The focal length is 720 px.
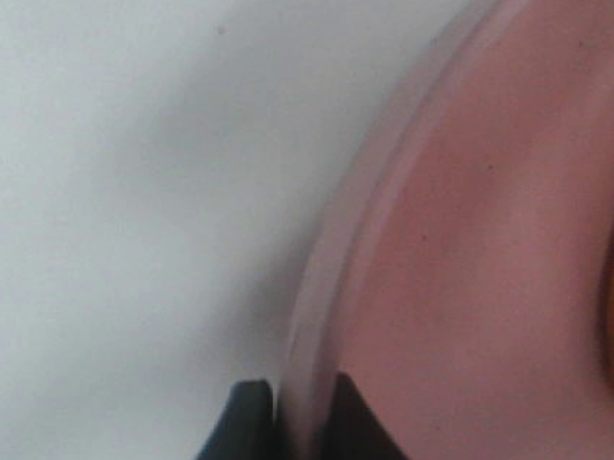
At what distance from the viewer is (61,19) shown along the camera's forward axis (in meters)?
0.15

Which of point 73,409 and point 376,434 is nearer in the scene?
point 376,434

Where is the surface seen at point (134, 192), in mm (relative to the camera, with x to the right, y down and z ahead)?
(-39, -8, 161)

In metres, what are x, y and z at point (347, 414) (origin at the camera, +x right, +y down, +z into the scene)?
(0.006, 0.026, 0.102)

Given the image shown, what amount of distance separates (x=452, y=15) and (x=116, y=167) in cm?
8.3

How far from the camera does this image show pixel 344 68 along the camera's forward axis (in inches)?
6.49

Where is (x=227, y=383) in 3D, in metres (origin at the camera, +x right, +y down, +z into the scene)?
(-0.020, 0.038, 0.177)

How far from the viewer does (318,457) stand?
96mm

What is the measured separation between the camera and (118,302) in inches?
6.53

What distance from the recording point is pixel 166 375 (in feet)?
0.57

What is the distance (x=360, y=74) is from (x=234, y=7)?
0.03 meters

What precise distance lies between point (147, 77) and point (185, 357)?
0.216 ft

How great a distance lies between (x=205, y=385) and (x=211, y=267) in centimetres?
3.0

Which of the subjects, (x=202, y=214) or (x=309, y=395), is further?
(x=202, y=214)

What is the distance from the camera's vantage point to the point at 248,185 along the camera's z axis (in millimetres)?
166

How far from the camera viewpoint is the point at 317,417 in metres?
0.10

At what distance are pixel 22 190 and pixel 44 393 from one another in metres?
0.05

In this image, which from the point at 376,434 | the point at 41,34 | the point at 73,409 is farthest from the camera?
the point at 73,409

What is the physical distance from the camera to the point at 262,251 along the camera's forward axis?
170mm

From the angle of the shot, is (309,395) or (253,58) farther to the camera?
(253,58)

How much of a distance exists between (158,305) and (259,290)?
0.02 metres

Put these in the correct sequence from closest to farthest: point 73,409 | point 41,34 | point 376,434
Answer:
point 376,434
point 41,34
point 73,409

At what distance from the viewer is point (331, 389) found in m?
0.11
